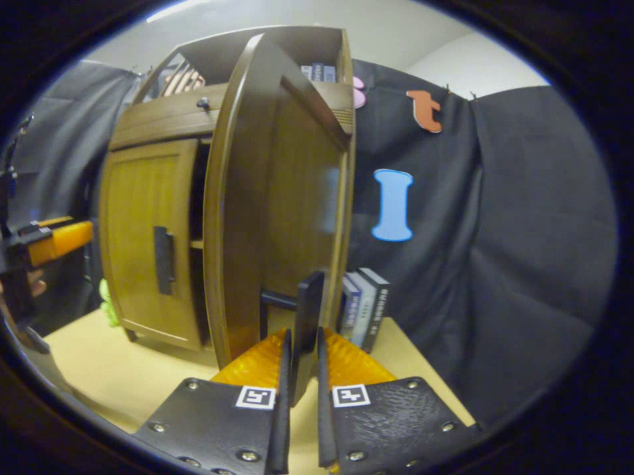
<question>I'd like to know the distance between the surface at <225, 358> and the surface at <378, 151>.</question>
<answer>77.3 cm</answer>
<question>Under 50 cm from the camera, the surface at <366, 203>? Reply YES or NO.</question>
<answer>NO</answer>
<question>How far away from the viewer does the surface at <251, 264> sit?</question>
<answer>12.0 cm</answer>
